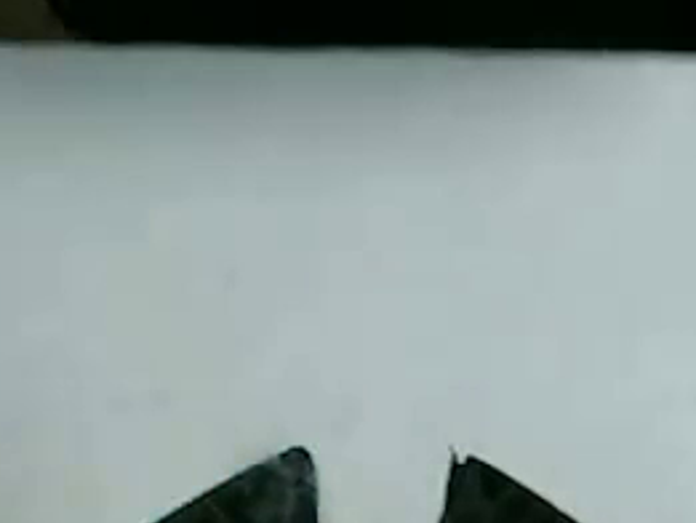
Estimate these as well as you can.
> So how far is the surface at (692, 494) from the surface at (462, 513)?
Best guess: 31.2 cm.
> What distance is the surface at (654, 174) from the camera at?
Close to 49.1 cm.
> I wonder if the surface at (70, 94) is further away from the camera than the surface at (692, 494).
Yes
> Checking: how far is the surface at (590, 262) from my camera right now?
Looks like 47.0 cm.
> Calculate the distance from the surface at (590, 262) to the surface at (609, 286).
Close to 1.3 cm.
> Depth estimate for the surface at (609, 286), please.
46.4 cm from the camera.
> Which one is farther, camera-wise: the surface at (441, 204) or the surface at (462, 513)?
Looks like the surface at (441, 204).
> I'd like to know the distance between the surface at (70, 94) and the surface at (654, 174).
I get 25.2 cm.
